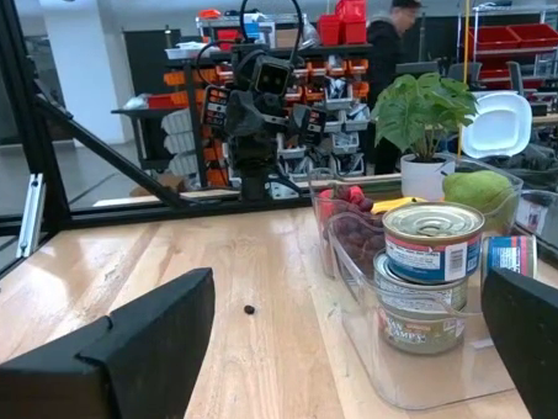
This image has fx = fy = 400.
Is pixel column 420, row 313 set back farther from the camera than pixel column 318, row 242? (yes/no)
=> no
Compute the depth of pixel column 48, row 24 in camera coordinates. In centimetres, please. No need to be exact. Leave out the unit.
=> 478
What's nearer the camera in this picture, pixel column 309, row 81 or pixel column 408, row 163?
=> pixel column 408, row 163
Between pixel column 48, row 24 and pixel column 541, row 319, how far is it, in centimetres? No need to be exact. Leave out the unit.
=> 582
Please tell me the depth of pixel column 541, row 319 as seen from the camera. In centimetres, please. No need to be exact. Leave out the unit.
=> 8
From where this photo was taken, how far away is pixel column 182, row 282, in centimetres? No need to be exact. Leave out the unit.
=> 10
